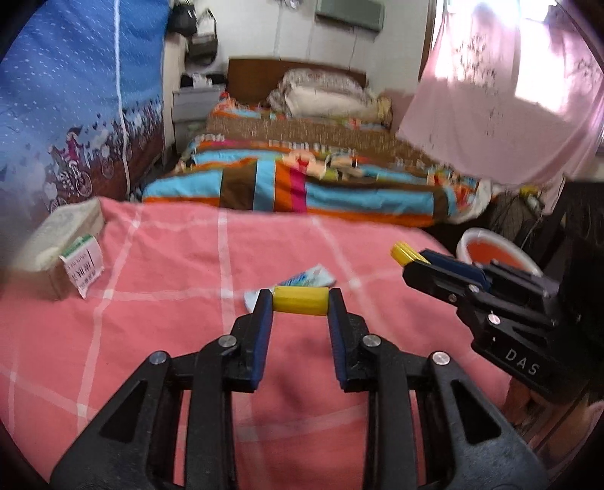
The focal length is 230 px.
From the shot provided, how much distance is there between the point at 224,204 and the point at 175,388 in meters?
0.43

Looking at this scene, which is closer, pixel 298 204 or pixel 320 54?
pixel 298 204

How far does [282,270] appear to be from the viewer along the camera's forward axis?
19.6cm

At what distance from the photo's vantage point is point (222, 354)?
7.0cm

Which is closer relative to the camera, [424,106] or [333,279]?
[333,279]

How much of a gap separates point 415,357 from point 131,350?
160 mm

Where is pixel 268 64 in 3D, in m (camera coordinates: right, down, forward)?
(-0.277, -1.691, 1.741)

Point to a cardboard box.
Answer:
[60,245]

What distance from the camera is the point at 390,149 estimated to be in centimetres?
114.4

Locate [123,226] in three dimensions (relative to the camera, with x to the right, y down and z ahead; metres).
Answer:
(-0.192, -0.016, 0.203)

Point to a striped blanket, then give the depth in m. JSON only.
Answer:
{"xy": [321, 188], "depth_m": 0.540}

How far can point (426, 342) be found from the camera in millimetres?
147

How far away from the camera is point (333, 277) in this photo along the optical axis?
0.20 m

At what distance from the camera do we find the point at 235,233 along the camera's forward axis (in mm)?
227

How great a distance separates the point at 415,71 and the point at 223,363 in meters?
2.15

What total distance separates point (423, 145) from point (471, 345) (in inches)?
65.50

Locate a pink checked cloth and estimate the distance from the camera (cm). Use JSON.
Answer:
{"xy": [158, 331], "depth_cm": 12.8}

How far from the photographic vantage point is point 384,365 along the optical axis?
63 mm

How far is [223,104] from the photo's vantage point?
1.58 meters

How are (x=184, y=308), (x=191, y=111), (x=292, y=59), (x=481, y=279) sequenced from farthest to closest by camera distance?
(x=292, y=59) → (x=191, y=111) → (x=184, y=308) → (x=481, y=279)
